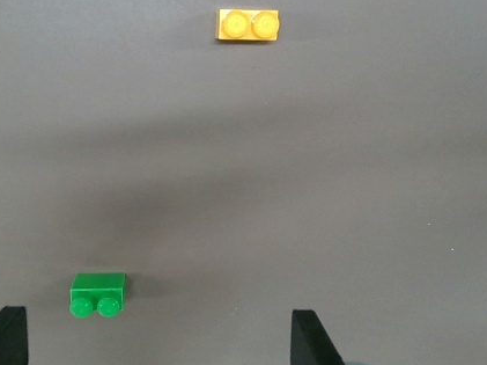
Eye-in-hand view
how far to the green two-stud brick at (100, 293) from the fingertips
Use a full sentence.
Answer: The gap between the jaw tips and the green two-stud brick at (100, 293) is about 408 mm.
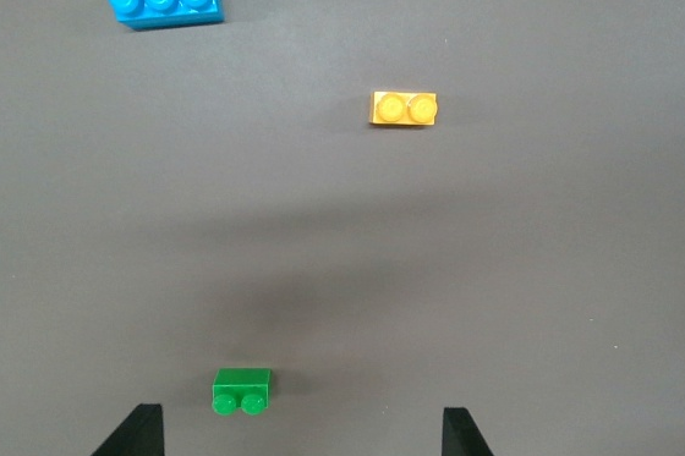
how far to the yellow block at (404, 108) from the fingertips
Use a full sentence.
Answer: The gap between the jaw tips and the yellow block at (404, 108) is about 360 mm.
